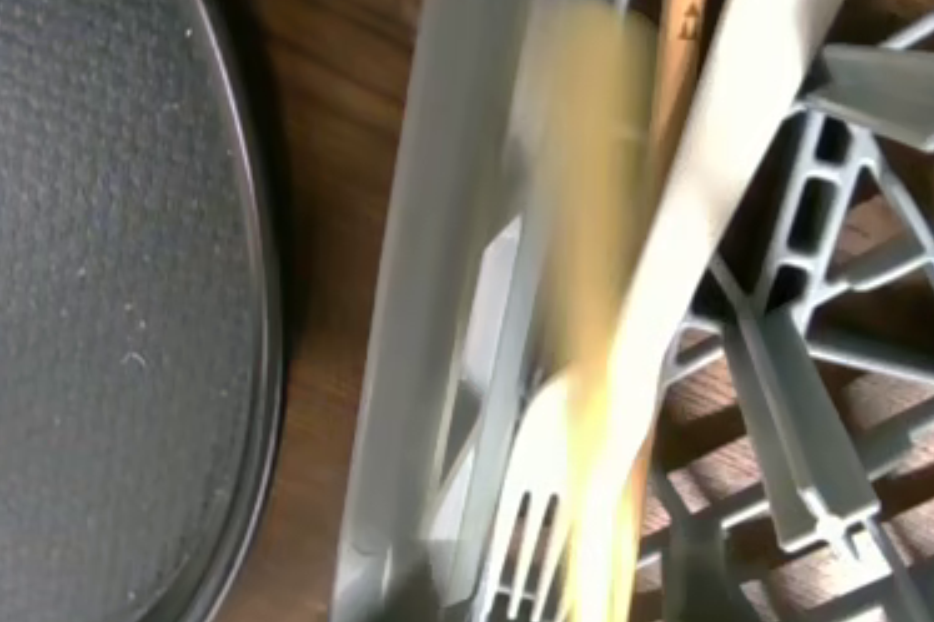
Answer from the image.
L/R offset to the round textured tray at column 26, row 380 from the tips? Tell me briefly.
Answer: About 14.4 cm to the left, I think.
What's the z-distance of the round textured tray from the camera? Tell me briefly.
Answer: It's about 21.5 cm away.
